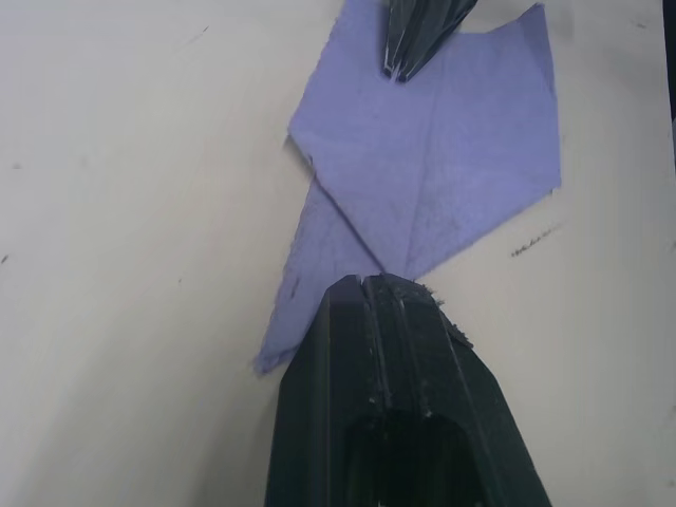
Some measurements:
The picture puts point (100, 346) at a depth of 10.1 cm.
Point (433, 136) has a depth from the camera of 13.1 cm.
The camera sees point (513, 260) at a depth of 11.5 cm.
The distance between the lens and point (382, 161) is 12.3 cm.
